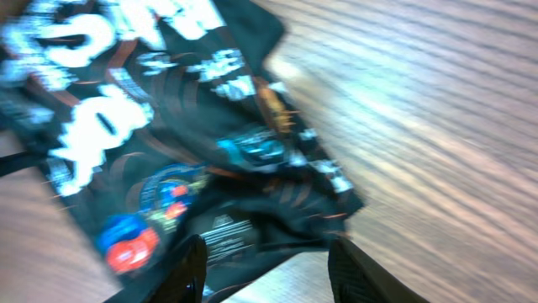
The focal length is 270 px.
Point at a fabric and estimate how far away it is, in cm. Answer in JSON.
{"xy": [150, 114], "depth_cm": 18.7}
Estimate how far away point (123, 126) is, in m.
0.191
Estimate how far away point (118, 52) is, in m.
0.187
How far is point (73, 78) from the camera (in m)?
0.192
